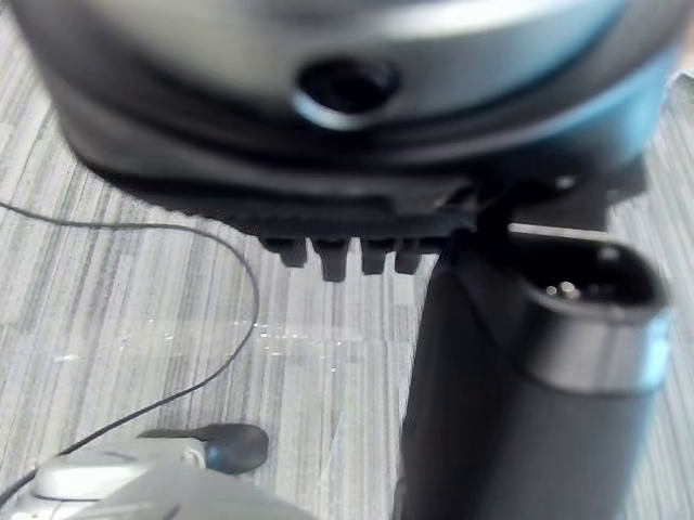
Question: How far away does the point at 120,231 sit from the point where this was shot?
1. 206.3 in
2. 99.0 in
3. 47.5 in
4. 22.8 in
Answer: 4.

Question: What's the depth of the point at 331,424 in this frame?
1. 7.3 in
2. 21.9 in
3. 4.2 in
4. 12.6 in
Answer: 2.

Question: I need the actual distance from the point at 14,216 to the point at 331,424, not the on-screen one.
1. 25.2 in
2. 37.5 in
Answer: 1.

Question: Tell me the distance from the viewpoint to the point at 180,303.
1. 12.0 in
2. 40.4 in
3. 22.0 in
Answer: 3.

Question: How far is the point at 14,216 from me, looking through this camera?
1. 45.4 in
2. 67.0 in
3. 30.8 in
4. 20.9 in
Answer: 4.

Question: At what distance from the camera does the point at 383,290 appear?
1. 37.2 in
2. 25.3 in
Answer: 2.

